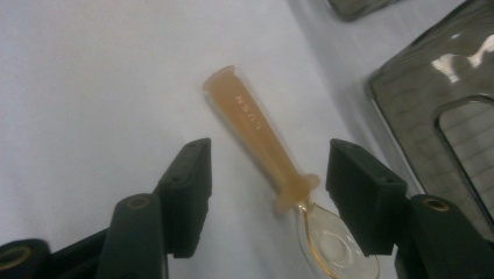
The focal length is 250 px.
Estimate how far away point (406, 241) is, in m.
0.06
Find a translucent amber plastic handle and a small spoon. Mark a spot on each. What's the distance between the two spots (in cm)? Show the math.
Translucent amber plastic handle: at (232, 97), depth: about 13.2 cm
Small spoon: at (340, 258), depth: about 13.9 cm
Offset in the image plane: about 10.6 cm
Depth offset = 13.9 - 13.2 = 0.7 cm
Distance = sqrt(offset in the image plane^2 + depth offset^2) = sqrt(10.6^2 + 0.7^2) = 10.6 cm
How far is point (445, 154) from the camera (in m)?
0.12
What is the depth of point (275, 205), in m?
0.14
